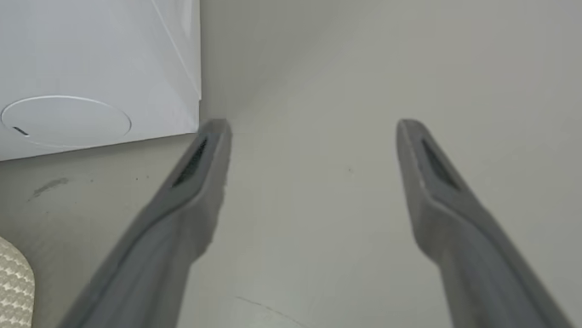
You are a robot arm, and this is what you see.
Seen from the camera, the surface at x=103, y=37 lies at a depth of 0.316 m.
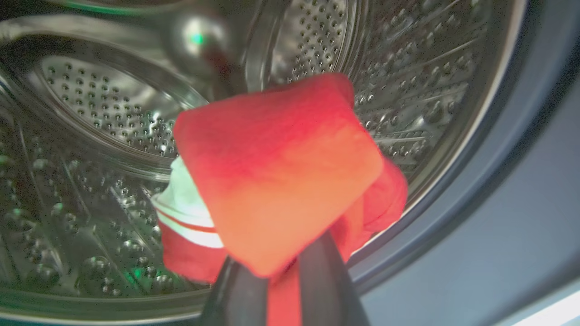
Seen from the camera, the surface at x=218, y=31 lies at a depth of 0.340 m.
